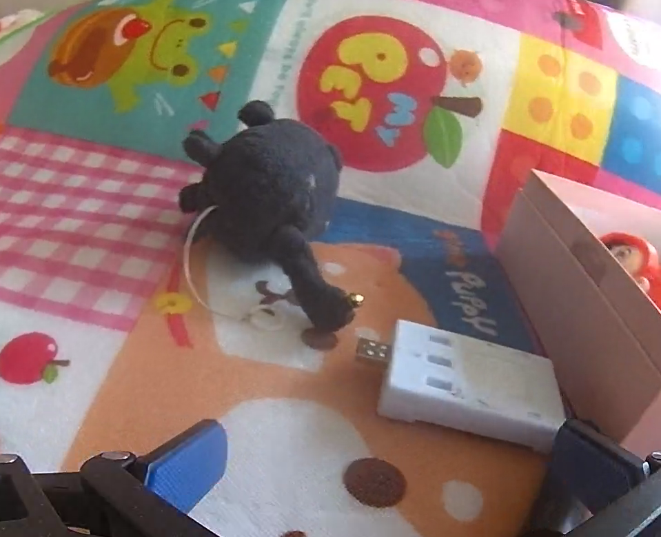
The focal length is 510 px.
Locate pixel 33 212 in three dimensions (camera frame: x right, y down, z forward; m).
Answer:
(-0.184, -0.036, 0.279)

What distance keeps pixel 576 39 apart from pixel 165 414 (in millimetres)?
445

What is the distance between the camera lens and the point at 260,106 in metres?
0.275

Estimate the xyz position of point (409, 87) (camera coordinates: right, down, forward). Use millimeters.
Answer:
(59, -142, 383)

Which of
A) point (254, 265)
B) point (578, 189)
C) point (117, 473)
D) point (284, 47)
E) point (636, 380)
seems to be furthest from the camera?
point (284, 47)

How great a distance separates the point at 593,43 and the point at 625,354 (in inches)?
13.65

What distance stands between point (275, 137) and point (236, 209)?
43mm

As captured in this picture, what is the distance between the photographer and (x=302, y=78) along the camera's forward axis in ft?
1.240

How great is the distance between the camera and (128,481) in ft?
0.281

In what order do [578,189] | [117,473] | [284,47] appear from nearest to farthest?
[117,473] < [578,189] < [284,47]

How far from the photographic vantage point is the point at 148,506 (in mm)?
78

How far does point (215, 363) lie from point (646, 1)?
738 mm

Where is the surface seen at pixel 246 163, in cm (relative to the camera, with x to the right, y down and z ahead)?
(-4.2, -5.1, 24.8)

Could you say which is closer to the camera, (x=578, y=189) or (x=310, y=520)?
(x=310, y=520)

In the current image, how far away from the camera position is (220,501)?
14.9 cm

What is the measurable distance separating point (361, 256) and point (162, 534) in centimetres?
24.7

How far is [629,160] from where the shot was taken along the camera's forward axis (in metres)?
0.400

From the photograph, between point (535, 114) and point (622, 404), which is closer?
point (622, 404)

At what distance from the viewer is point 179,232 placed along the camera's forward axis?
0.290m

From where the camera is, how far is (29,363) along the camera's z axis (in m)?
0.179

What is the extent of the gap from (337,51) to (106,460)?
1.174ft

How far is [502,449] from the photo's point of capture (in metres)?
0.191

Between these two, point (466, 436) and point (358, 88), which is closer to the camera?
point (466, 436)
